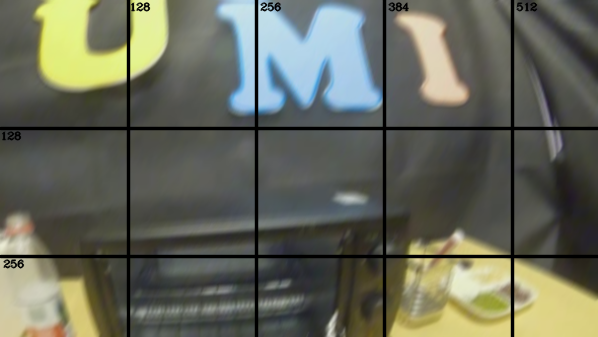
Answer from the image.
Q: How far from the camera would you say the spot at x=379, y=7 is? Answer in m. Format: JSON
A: {"answer_m": 0.795}
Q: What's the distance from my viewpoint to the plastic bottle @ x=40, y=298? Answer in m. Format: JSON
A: {"answer_m": 0.247}
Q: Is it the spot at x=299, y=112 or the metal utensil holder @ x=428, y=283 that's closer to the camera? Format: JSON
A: {"answer": "metal utensil holder @ x=428, y=283"}
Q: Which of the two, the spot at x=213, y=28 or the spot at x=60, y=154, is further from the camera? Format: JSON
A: {"answer": "spot at x=213, y=28"}
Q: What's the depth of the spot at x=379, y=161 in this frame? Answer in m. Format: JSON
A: {"answer_m": 0.760}
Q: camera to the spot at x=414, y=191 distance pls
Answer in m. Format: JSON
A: {"answer_m": 0.797}
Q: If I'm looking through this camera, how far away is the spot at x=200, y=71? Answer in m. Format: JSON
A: {"answer_m": 0.640}
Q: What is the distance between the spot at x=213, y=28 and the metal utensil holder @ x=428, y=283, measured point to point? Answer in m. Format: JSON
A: {"answer_m": 0.686}
